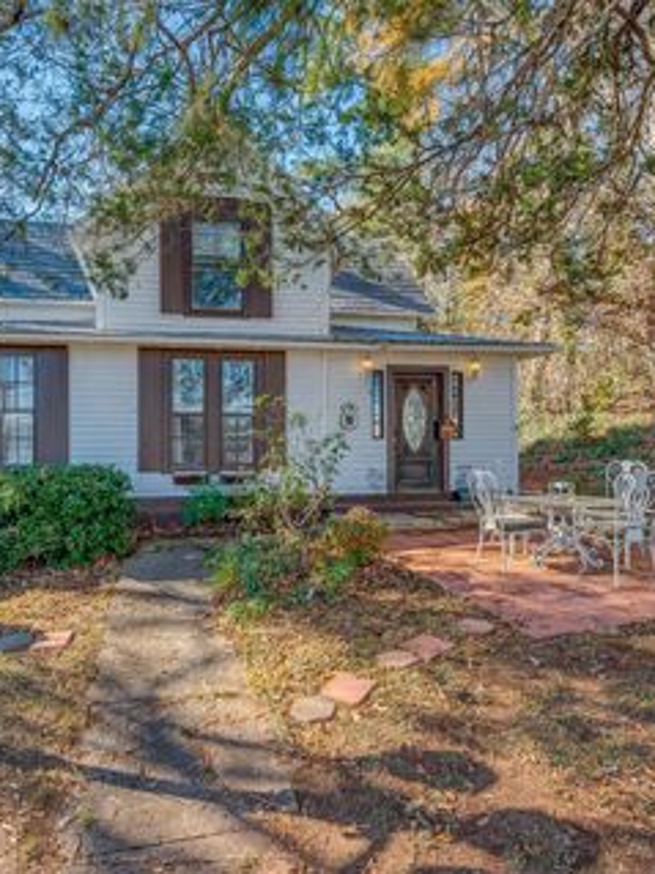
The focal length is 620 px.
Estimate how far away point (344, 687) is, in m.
3.748
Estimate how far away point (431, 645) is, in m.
4.367
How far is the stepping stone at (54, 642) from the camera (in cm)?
478.9
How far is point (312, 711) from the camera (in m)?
3.514
